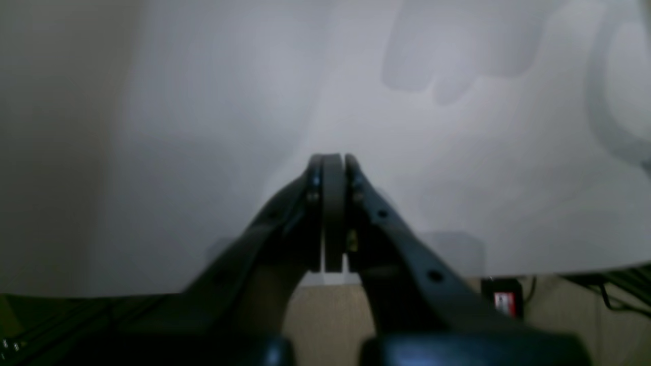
Q: is point (113, 246) closer than 370 millimetres to the camera
A: yes
Q: Which is closer to the camera if you compare point (67, 65) and point (475, 226)?
A: point (475, 226)
Q: Depth estimate for point (314, 34), please.
A: 163 millimetres
Q: Depth estimate for point (318, 73), please.
A: 165 millimetres
